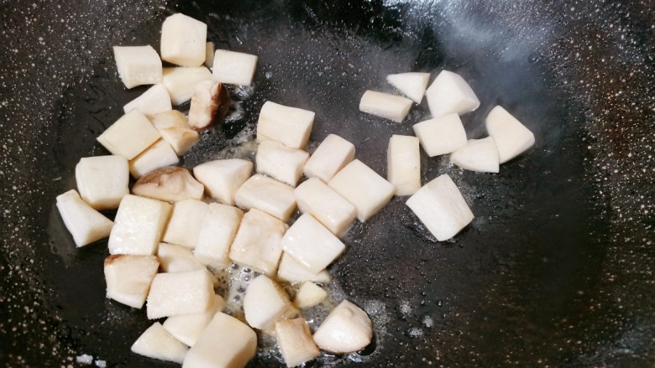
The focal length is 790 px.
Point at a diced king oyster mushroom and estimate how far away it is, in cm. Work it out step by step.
Pixel: (169, 184)
Edge pixels: (134, 184), (204, 187)
Span in the image = √((204 - 134)² + (187 - 184)²) = 70 px
Actual span ≈ 2.6 cm
Depth = focal length · actual span / span in the image = 790 · 2.6 / 70 = 29.3 cm
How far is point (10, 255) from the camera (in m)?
0.281
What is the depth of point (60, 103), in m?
0.310
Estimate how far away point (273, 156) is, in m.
0.305
